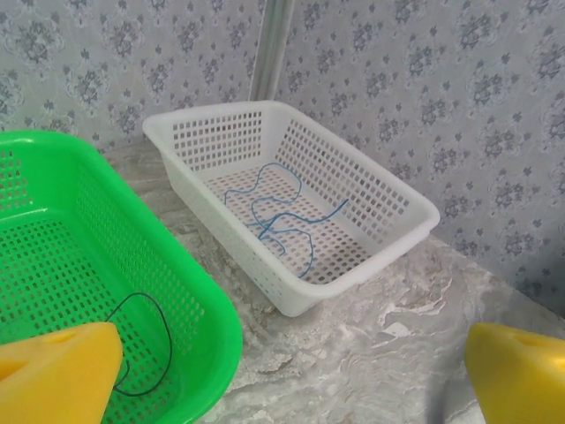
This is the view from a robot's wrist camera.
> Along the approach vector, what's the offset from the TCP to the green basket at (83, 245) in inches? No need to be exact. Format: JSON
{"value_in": 11}
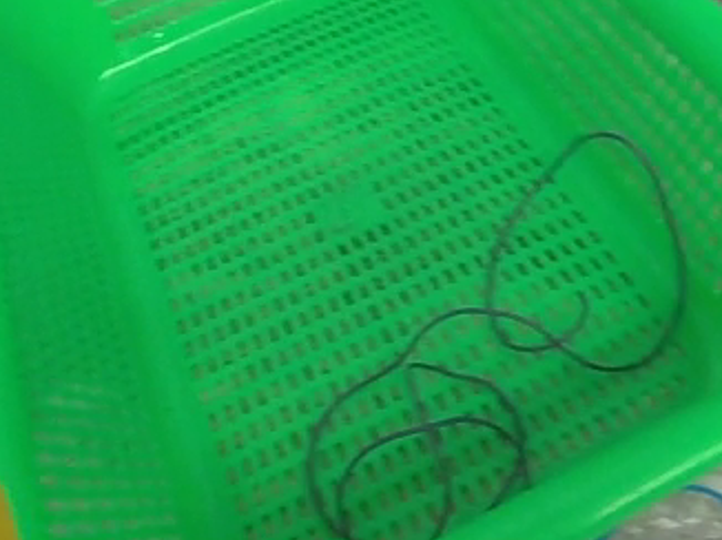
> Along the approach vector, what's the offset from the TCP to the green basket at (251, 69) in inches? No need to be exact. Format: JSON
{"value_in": 14}
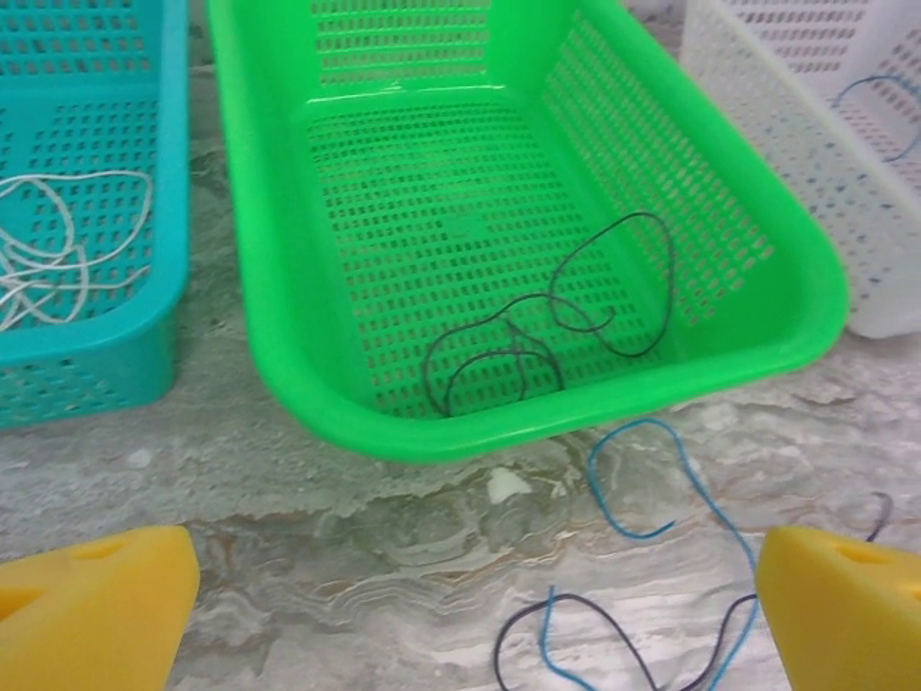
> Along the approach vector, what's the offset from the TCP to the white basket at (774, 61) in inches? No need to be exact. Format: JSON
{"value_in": 13}
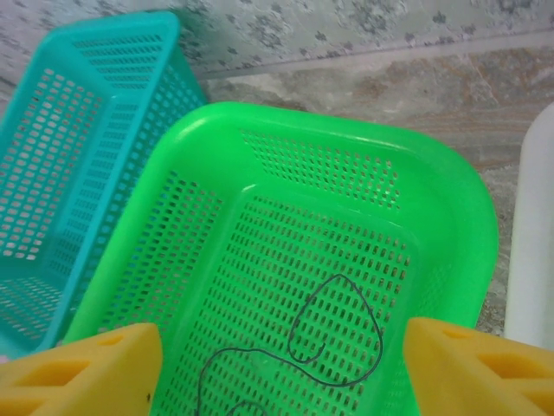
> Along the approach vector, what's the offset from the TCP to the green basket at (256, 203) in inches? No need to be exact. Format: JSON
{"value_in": 10}
